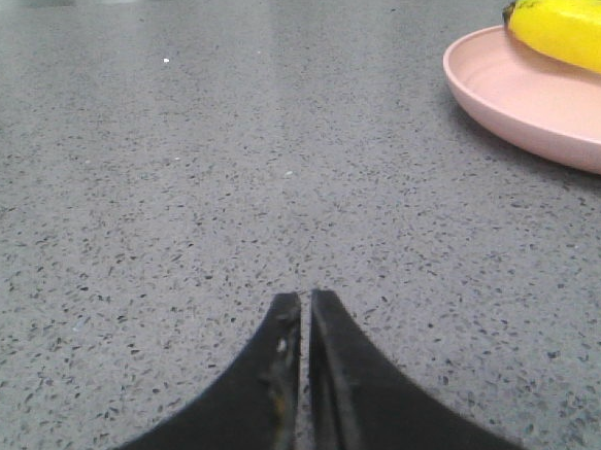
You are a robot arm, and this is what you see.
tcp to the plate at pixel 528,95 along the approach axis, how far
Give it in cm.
23.5
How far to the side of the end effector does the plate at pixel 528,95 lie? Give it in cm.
right 14.9
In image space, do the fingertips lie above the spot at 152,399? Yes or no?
yes
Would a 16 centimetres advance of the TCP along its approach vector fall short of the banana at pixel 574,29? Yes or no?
yes
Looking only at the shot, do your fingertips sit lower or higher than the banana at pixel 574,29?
lower
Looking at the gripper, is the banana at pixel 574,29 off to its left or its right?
right
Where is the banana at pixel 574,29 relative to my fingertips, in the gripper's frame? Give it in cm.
right 17.3 / up 6.4 / forward 23.8
